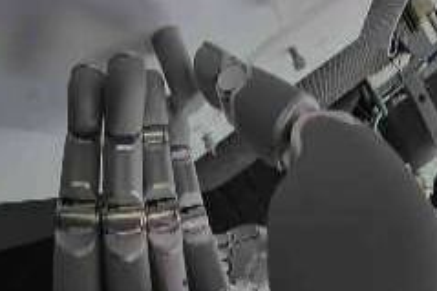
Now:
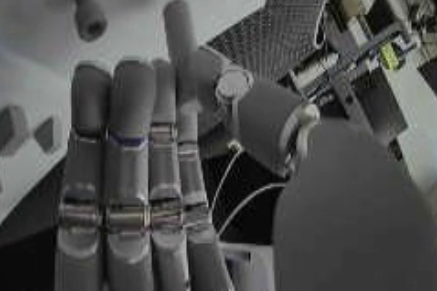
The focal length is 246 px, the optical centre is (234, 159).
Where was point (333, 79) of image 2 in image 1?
[406, 79]
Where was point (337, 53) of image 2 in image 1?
[410, 53]
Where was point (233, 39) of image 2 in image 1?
[337, 59]
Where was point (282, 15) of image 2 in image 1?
[368, 39]
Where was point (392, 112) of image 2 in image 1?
out of view
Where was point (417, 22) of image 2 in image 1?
out of view
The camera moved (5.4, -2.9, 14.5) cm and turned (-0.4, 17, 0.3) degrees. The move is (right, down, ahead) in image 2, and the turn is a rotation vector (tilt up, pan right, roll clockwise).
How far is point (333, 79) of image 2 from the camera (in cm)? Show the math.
In image 1: (406, 79)
Lens distortion: too large to triangulate
Depth ≈ 107.7 cm
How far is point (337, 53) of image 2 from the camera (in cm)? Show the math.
In image 1: (410, 53)
Lens distortion: too large to triangulate
Depth ≈ 159.4 cm
